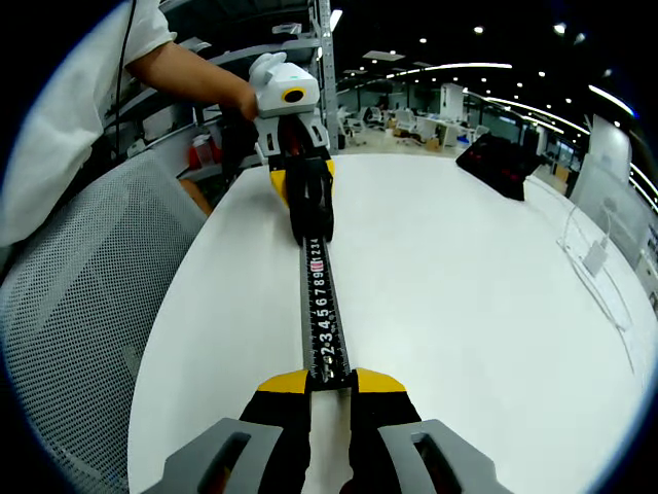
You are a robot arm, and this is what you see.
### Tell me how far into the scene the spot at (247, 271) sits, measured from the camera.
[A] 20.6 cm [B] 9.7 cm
[A] 20.6 cm

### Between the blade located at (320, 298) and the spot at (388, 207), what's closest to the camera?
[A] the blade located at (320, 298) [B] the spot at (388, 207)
[A] the blade located at (320, 298)

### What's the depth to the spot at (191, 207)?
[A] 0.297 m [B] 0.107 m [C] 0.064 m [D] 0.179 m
[A] 0.297 m

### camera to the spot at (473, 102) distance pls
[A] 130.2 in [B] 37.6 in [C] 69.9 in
[A] 130.2 in

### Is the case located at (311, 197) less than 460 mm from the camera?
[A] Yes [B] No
[A] Yes

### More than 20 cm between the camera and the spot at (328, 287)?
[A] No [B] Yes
[A] No

